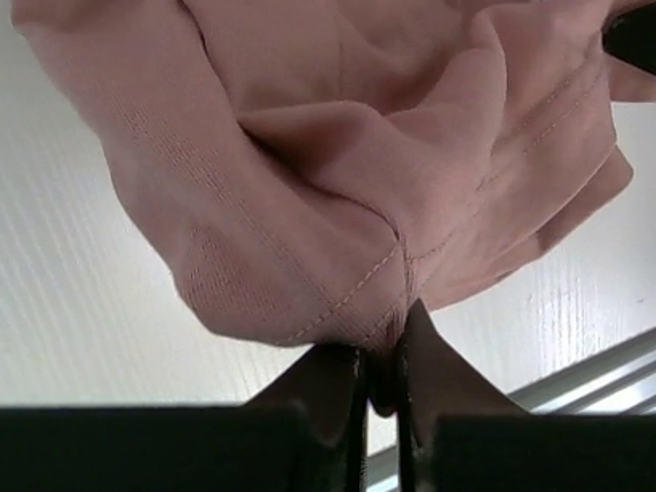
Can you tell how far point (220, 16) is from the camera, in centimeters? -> 19.0 centimeters
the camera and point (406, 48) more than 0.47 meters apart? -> no
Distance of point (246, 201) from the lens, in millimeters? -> 122 millimeters
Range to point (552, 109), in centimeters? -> 18.8 centimeters
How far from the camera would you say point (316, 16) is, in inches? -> 8.1 inches
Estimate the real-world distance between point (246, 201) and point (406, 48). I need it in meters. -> 0.121 meters
